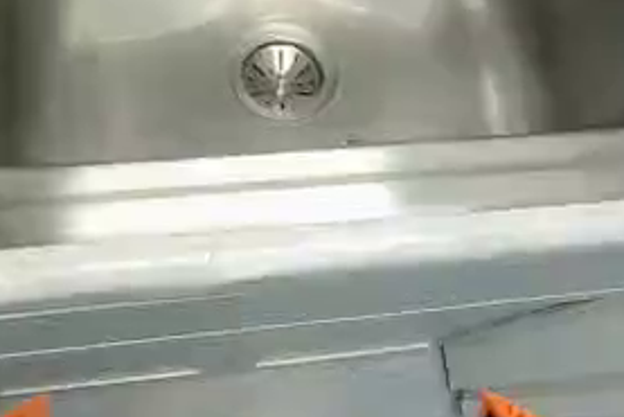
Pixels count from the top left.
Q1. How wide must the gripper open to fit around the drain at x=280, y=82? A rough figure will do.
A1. About 8 cm

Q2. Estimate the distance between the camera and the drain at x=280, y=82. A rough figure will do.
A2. About 54 cm

